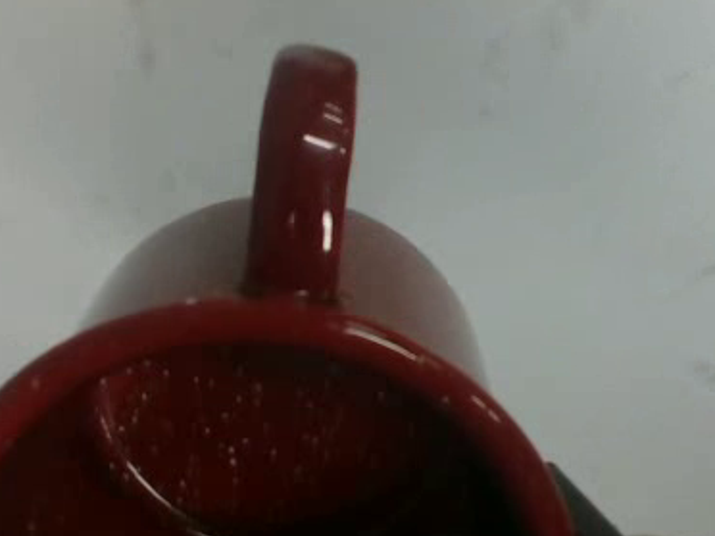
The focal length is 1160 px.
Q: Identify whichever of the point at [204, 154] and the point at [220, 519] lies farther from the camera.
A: the point at [204, 154]
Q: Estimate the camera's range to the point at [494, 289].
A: approximately 15.4 inches
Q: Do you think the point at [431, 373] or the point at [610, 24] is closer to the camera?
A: the point at [431, 373]
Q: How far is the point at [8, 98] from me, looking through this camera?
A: approximately 16.2 inches
